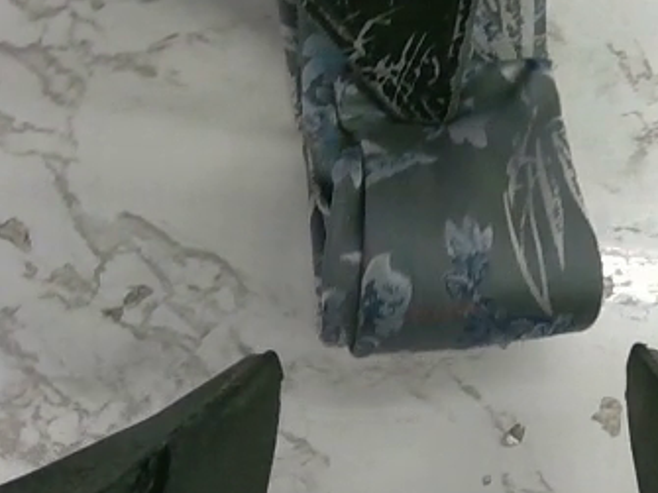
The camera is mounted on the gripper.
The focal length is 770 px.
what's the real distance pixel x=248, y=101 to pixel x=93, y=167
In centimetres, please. about 3.9 cm
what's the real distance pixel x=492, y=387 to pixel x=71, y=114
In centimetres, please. about 11.7 cm
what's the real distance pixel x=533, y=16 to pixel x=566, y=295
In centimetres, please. about 5.8 cm
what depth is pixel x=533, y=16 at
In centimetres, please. about 15.4 cm
